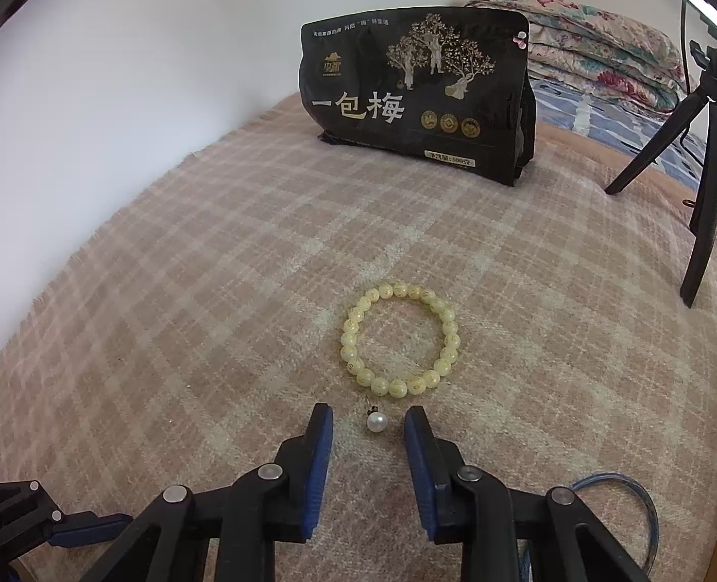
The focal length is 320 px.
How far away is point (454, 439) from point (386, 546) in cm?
5.0

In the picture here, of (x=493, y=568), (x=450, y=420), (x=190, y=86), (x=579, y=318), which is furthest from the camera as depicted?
(x=190, y=86)

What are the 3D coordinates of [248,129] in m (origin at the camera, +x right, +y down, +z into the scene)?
(-0.171, -0.258, 0.431)

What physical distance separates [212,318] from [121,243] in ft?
0.690

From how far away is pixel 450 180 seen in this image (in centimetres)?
23.9

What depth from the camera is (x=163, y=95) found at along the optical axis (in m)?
0.328

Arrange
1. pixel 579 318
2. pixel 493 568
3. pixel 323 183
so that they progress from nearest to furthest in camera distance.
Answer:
pixel 493 568 → pixel 579 318 → pixel 323 183

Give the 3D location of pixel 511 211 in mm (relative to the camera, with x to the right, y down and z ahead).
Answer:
(109, -60, 205)

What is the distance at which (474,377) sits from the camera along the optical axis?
128 millimetres

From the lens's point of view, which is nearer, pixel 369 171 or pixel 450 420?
pixel 450 420

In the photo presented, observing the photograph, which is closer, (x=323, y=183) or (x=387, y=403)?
(x=387, y=403)

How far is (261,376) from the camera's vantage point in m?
0.145

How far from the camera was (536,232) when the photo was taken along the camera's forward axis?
187 mm

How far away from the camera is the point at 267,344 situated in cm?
15.7

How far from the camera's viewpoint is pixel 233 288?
0.189 meters

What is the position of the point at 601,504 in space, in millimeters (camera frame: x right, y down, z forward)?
(99, 82, 77)

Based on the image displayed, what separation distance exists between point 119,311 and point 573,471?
0.998ft

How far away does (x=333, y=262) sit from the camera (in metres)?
0.190

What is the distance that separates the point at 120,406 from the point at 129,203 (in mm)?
347

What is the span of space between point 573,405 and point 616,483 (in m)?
0.043

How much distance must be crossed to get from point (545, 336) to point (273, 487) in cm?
13.6

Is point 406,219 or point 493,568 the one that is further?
point 406,219

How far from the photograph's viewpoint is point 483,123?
20.7 centimetres
